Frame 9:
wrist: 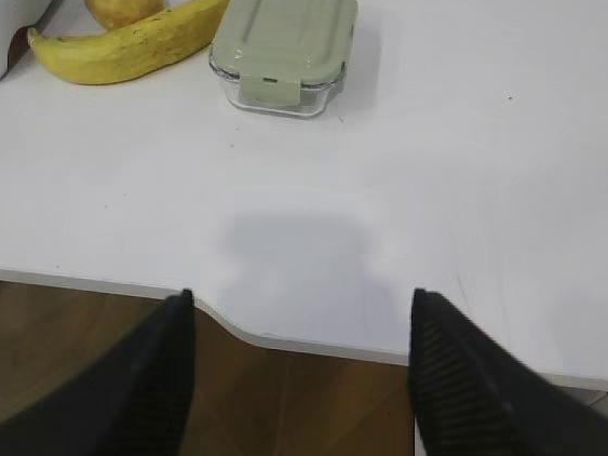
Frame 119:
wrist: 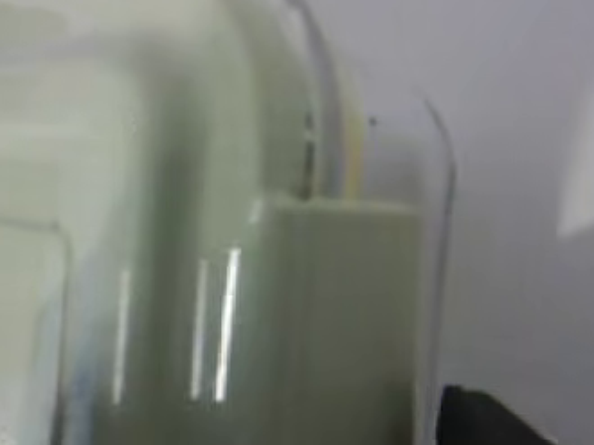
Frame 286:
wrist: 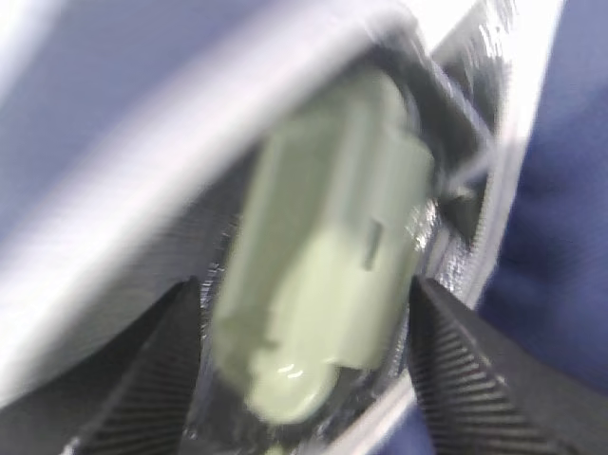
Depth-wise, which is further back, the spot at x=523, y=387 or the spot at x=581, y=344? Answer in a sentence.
Between the spot at x=523, y=387 and the spot at x=581, y=344, the greater distance from the camera belongs to the spot at x=581, y=344.
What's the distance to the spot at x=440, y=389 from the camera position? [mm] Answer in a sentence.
The estimated depth of the spot at x=440, y=389 from the camera is 96 millimeters.
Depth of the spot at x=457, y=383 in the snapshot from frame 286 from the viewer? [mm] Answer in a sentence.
The distance from the camera to the spot at x=457, y=383 in the snapshot from frame 286 is 87 millimeters.
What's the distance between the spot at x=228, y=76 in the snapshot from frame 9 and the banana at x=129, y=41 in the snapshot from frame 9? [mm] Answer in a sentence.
A straight line from the spot at x=228, y=76 in the snapshot from frame 9 to the banana at x=129, y=41 in the snapshot from frame 9 would be 101 millimeters long.
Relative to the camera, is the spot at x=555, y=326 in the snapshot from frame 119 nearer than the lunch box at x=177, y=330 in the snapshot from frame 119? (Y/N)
N
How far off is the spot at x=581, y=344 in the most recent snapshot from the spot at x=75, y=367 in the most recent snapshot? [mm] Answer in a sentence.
The distance from the spot at x=75, y=367 in the most recent snapshot to the spot at x=581, y=344 in the most recent snapshot is 141 millimeters.
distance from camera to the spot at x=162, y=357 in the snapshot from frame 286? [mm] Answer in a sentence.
Measured from the camera, the spot at x=162, y=357 in the snapshot from frame 286 is 91 millimeters away.
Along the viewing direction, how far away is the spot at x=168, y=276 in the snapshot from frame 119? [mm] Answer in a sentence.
The distance from the camera to the spot at x=168, y=276 in the snapshot from frame 119 is 103 millimeters.
